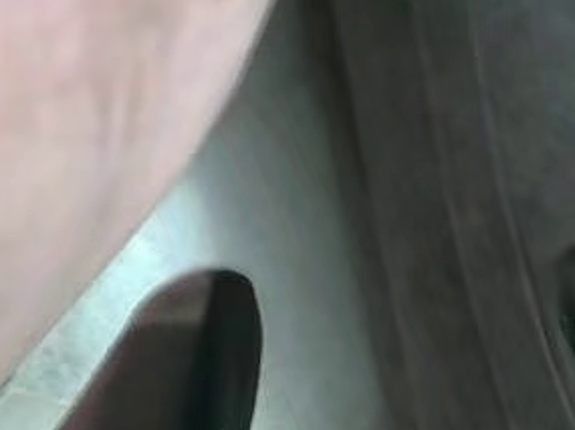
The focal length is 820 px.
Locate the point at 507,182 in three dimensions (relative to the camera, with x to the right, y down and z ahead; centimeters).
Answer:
(11.3, -1.7, 42.2)

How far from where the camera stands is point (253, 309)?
3.35 inches

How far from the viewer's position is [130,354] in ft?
0.242

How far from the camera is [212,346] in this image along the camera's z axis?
73 millimetres

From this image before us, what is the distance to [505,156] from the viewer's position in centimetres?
42.1

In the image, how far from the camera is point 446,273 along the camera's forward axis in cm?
48.3

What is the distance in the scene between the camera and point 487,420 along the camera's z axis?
477 millimetres

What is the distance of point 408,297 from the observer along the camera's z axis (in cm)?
54.9

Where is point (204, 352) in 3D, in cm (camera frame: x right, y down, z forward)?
(-0.7, 1.2, 7.2)

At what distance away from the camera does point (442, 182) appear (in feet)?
1.527

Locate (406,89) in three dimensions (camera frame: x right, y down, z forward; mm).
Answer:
(68, -73, 479)

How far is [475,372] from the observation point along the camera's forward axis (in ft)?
1.567
